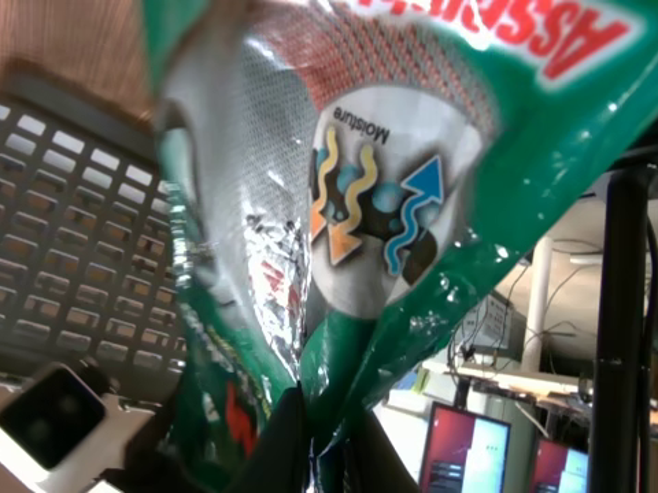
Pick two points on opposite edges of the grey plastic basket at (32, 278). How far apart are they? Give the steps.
Actual size ≈ 27.0 cm
Edge pixels: (20, 375), (71, 96)
Size in the image = √((71 - 20)² + (375 - 96)²) = 284 px
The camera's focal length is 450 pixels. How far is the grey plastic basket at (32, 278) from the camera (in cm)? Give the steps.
Depth = focal length × actual size / size in the image = 450 × 27.0 / 284 = 42.8 cm
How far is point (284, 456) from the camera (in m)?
0.064
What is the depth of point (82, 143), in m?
0.446
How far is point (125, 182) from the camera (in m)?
0.464
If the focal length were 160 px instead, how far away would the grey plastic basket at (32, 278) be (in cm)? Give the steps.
Depth = focal length × actual size / size in the image = 160 × 27.0 / 284 = 15.2 cm
